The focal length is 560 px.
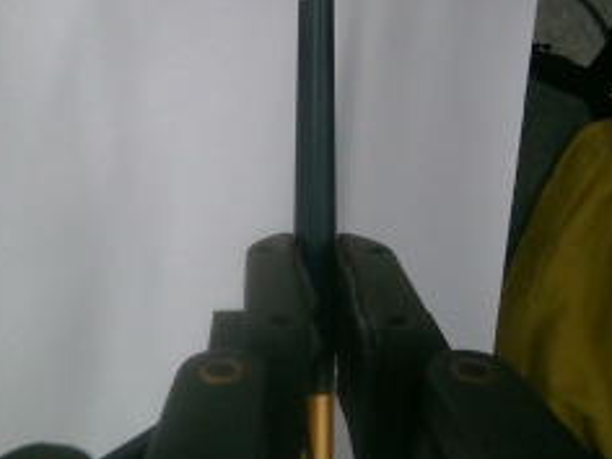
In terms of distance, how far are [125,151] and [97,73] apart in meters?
0.031

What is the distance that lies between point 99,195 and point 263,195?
0.179 feet

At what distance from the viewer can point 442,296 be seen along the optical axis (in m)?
0.196

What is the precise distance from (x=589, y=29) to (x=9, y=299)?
121.2 centimetres

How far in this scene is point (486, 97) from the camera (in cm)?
22.4

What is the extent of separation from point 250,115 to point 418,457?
0.149 m

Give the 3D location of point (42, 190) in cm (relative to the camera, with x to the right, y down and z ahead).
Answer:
(-8.6, -1.3, 17.8)

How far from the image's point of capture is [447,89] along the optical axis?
22.1 cm

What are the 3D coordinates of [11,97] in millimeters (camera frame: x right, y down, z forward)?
(-100, -45, 184)

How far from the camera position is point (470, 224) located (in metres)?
0.207

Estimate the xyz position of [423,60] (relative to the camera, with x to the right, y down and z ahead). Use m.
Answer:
(0.045, -0.065, 0.223)

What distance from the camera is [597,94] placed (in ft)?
1.140

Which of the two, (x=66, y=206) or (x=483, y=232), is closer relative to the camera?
(x=66, y=206)

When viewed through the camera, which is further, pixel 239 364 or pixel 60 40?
pixel 60 40

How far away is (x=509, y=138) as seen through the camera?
0.221 metres

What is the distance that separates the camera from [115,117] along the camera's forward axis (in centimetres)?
19.0

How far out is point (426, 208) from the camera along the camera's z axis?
20.5 centimetres

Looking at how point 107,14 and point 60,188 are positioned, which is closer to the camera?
point 60,188

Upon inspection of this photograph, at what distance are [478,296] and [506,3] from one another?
0.124 metres

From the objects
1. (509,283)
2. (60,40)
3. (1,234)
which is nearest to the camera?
(1,234)

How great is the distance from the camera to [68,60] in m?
0.193

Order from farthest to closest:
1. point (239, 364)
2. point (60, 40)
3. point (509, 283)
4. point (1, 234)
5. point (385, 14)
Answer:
point (509, 283), point (385, 14), point (60, 40), point (1, 234), point (239, 364)

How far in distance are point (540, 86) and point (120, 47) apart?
0.850 ft
